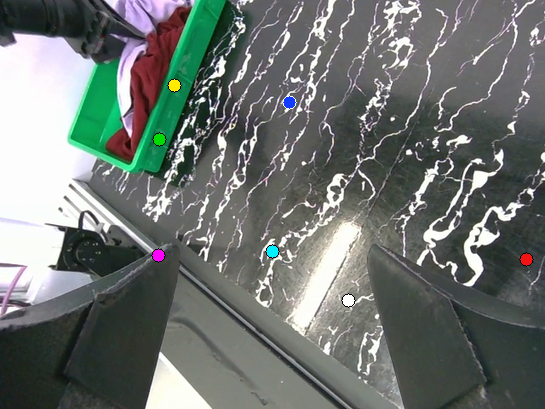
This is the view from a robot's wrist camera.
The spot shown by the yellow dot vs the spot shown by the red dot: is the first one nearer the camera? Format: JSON {"estimate": false}
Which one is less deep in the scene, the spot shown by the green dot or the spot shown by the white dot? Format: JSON {"estimate": "spot shown by the white dot"}
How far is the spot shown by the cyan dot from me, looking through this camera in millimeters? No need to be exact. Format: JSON {"estimate_mm": 457}
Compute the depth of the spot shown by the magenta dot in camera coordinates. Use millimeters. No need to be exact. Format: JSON {"estimate_mm": 128}
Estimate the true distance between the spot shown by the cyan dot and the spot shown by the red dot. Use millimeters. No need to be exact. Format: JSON {"estimate_mm": 282}
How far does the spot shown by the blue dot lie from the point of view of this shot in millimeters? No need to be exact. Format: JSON {"estimate_mm": 489}
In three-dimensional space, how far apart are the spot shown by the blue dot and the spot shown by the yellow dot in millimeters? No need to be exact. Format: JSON {"estimate_mm": 214}
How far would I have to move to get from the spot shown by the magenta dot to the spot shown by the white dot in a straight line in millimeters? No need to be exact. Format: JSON {"estimate_mm": 309}
